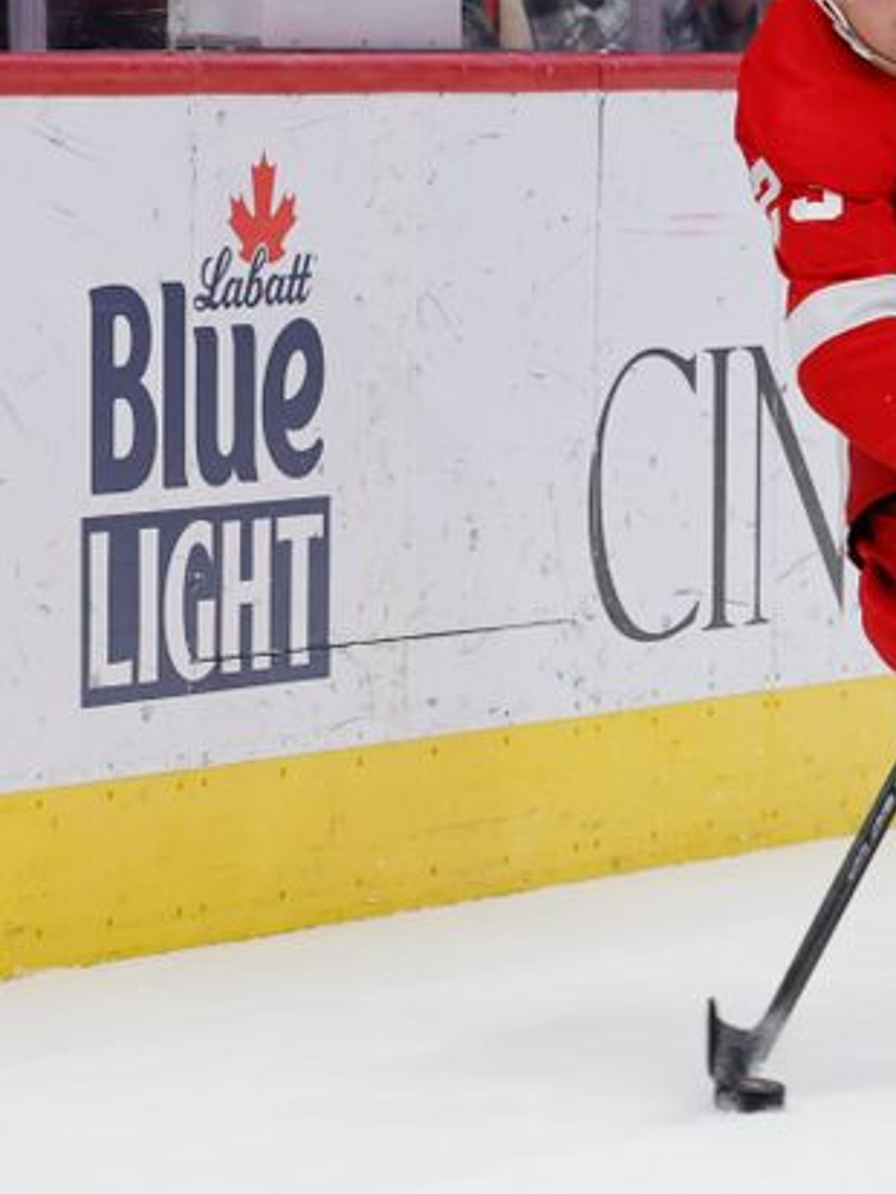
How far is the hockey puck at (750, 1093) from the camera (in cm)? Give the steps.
Edges: (715, 1095), (786, 1095)
Actual size ≈ 6.0 cm
Size in the image = 786 − 715 = 71 px
Focal length ≈ 7900 px
Distance from the camera = focal length × actual size / size in the image = 7900 × 6.0 / 71 = 667.6 cm
